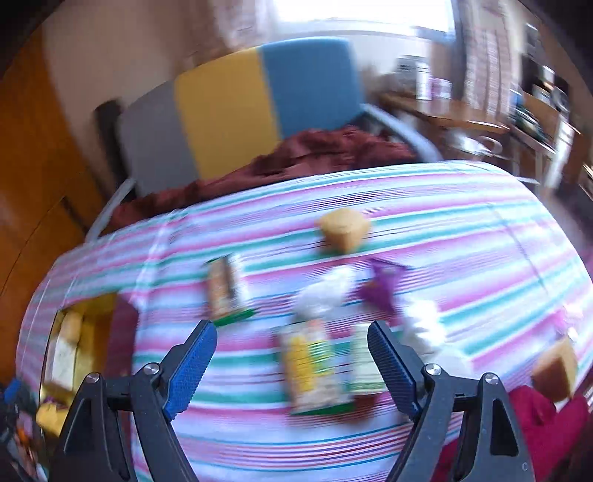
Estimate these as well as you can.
Q: What's the 3D distance the spot at (x=240, y=86) to the spot at (x=113, y=258)? Answer in a sentence.
A: The distance from the spot at (x=240, y=86) to the spot at (x=113, y=258) is 762 mm.
Q: How long would a straight line from the spot at (x=406, y=334) to the spot at (x=145, y=404) be? Answer in a sentence.
A: The segment joining the spot at (x=406, y=334) and the spot at (x=145, y=404) has a length of 222 mm.
Q: What's the z-distance of the spot at (x=113, y=258) from the camera? Answer in a sentence.
A: The distance between the lens and the spot at (x=113, y=258) is 423 mm.
Q: In three-dimensional space, how far apart are the spot at (x=304, y=223) and the spot at (x=470, y=181)? Answer in a sentence.
A: The actual distance between the spot at (x=304, y=223) and the spot at (x=470, y=181) is close to 390 mm.
Q: Quick one: depth of the spot at (x=340, y=161)? Answer in a sentence.
A: The estimated depth of the spot at (x=340, y=161) from the camera is 571 mm.
